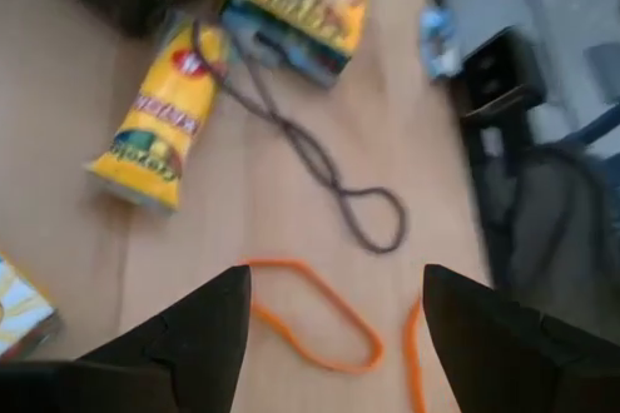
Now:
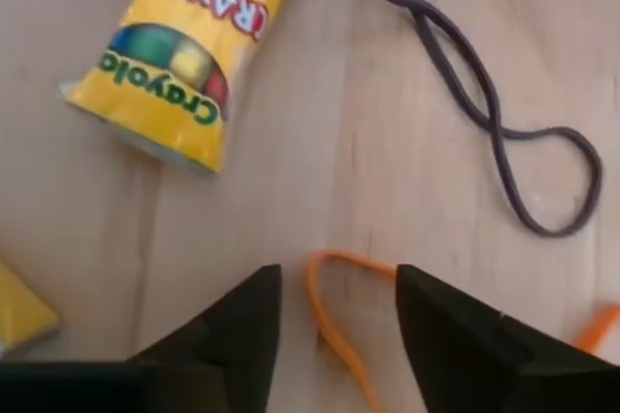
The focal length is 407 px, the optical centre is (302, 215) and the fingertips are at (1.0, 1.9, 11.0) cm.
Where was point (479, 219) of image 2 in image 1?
[337, 243]
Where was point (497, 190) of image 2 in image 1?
[345, 226]
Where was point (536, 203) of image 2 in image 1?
[370, 233]
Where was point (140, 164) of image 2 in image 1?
[117, 218]
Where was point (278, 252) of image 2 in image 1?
[213, 265]
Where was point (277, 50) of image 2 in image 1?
[201, 145]
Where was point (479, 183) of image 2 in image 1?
[333, 221]
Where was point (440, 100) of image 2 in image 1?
[304, 174]
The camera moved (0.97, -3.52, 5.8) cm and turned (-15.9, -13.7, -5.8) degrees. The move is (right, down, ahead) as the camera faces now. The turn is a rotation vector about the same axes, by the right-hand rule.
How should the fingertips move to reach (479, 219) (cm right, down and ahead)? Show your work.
In image 1: (337, 243)
Lens distortion: small
Corrected for the turn = (337, 243) rotated by (15.9, 13.7, 5.8) degrees = (444, 136)
Disparity in y = 136 - 219 = -83 px
Pixels from centre = 136 - 215 = -79 px
Depth = (focal length * move down - pixels from centre * move ahead) / disparity = (407 * (-3.52) - (-79) * 5.8) / (-83) = (-1432.64 - (-458.2)) / (-83) = -974.44 / (-83) = 11.7 cm
Right of the camera = (x - centre x) * depth / focal length = (479 - 302) * 11.7 / 407 = 5.1 cm
Down from the camera = (y - centre y) * depth / focal length = (219 - 215) * 11.7 / 407 = 0.1 cm
Offset = (right, down, depth) - fingertips = (5.1, 0.1, 11.7) - (1.0, 1.9, 11.0) = (4.1, -1.8, 0.7) cm
Between the fingers? maybe
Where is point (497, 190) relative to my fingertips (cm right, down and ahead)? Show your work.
In image 1: (345, 226)
Lens distortion: small
Corrected for the turn = (345, 226) rotated by (15.9, 13.7, 5.8) degrees = (456, 118)
Disparity in y = 118 - 190 = -72 px
Pixels from centre = 118 - 215 = -97 px
Depth = (focal length * move down - pixels from centre * move ahead) / disparity = (407 * (-3.52) - (-97) * 5.8) / (-72) = (-1432.64 - (-562.6)) / (-72) = -870.04 / (-72) = 12.1 cm
Right of the camera = (x - centre x) * depth / focal length = (497 - 302) * 12.1 / 407 = 5.8 cm
Down from the camera = (y - centre y) * depth / focal length = (190 - 215) * 12.1 / 407 = -0.7 cm
Offset = (right, down, depth) - fingertips = (5.8, -0.7, 12.1) - (1.0, 1.9, 11.0) = (4.8, -2.6, 1.1) cm
Between the fingers? no
